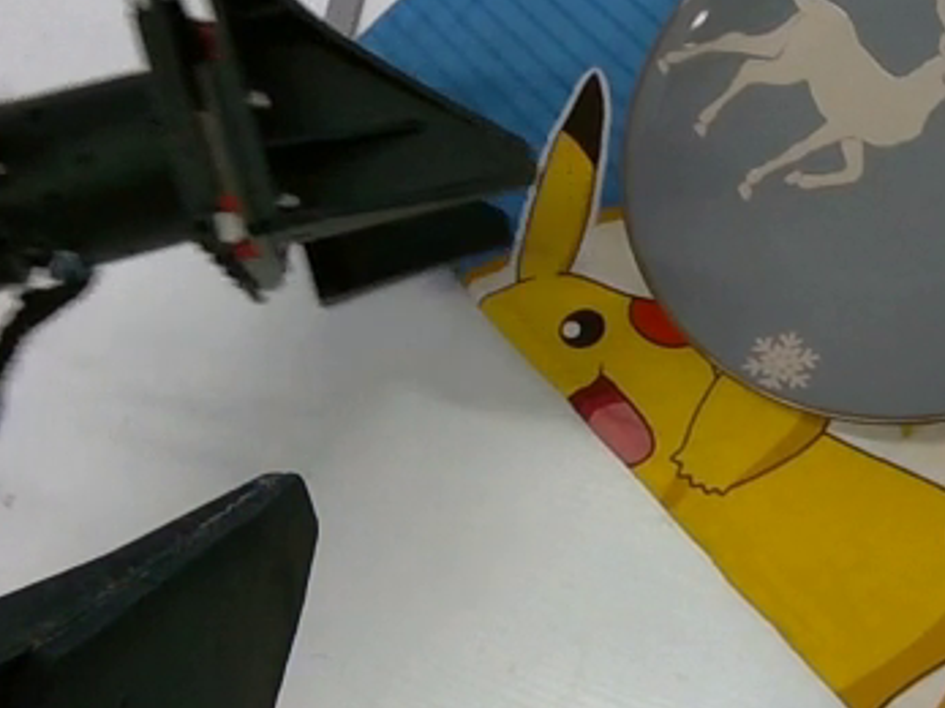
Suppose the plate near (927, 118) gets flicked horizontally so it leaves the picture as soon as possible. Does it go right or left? right
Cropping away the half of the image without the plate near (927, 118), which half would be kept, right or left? right
